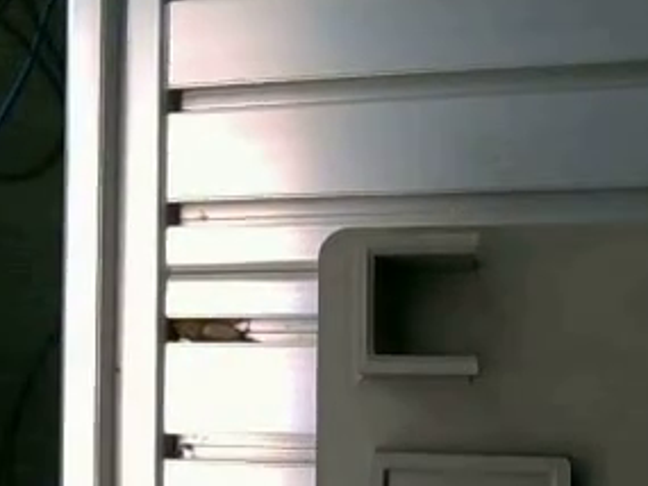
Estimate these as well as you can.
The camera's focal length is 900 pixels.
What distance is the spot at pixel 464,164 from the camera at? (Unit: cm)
29.7 centimeters
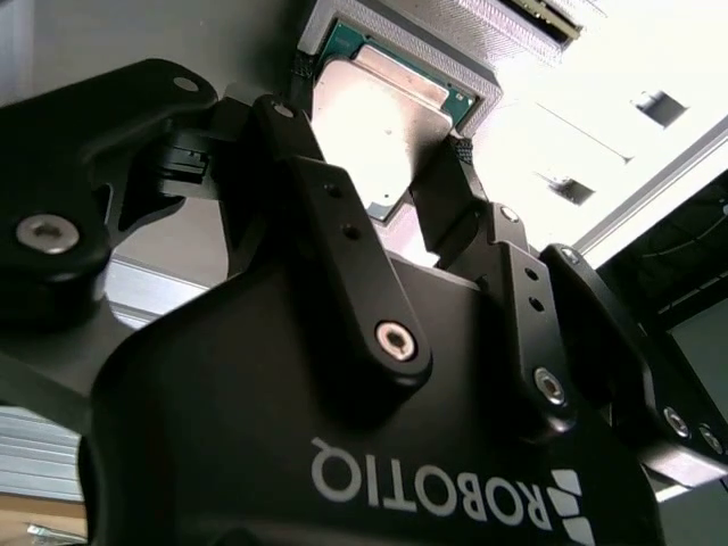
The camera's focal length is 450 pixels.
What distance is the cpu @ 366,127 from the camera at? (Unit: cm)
14.2 centimeters
